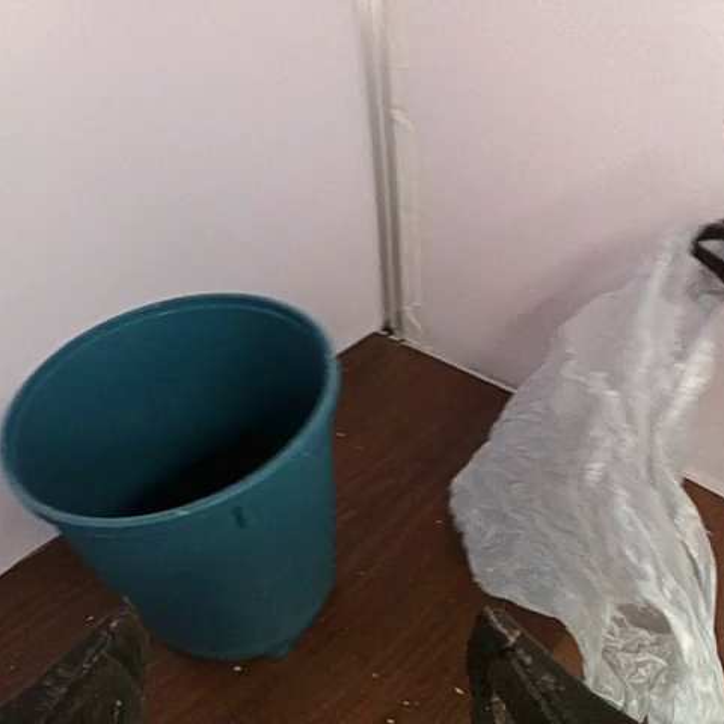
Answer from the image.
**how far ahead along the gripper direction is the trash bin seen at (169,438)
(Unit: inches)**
14.1 inches ahead.

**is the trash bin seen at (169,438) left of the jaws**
Yes.

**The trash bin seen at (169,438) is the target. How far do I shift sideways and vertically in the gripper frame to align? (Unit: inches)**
You'd move 5.3 inches left and 6.7 inches down.

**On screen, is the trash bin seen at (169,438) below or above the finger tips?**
The trash bin seen at (169,438) appears above the finger tips in the photo.

